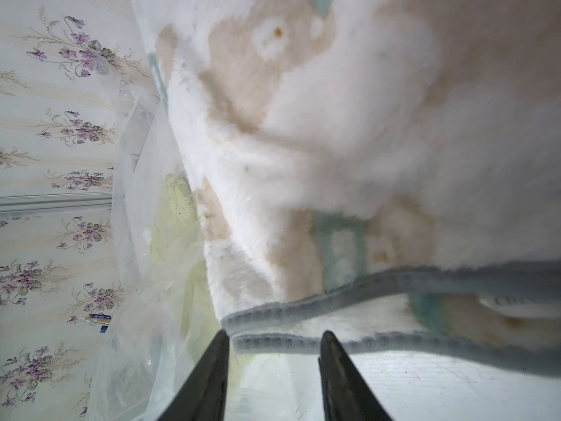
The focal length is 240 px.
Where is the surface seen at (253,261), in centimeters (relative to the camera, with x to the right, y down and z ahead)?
(-1.4, 2.5, 12.2)

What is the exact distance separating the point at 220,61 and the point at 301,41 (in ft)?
0.192

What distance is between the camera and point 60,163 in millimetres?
624

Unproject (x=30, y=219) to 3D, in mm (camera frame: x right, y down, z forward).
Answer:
(-776, 27, 693)

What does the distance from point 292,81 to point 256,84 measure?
0.023m

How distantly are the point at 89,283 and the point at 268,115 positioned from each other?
90.7 centimetres

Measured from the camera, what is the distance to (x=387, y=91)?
8.3cm

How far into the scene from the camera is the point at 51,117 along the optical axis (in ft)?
1.643

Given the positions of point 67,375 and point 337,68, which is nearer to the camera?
point 337,68

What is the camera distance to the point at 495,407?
168mm

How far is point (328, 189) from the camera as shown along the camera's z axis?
0.095 metres

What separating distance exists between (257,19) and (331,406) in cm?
14.6

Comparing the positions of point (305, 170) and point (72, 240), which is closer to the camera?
point (305, 170)

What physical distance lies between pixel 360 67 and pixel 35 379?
3.120ft

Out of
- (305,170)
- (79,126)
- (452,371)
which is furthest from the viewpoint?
(79,126)

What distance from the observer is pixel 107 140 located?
0.618m

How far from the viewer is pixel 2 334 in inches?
22.74

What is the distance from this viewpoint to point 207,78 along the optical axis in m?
0.140

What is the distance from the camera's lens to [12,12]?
1.104ft

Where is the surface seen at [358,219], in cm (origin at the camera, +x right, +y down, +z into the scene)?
(3.1, 0.3, 9.5)

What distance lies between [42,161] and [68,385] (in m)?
0.569

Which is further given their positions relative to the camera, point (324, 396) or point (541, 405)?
point (541, 405)

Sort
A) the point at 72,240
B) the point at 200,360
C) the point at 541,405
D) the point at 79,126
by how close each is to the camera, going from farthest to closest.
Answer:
1. the point at 72,240
2. the point at 79,126
3. the point at 541,405
4. the point at 200,360
